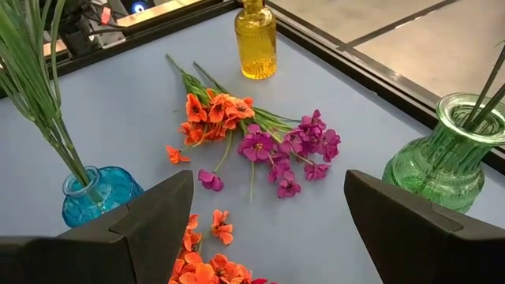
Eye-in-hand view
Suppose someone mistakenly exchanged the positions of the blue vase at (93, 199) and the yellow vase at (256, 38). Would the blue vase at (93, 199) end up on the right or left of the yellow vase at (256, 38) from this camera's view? Right.
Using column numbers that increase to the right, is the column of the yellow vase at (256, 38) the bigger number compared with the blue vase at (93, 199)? Yes.
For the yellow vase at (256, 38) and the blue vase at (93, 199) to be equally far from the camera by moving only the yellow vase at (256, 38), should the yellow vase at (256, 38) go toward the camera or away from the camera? Toward the camera.
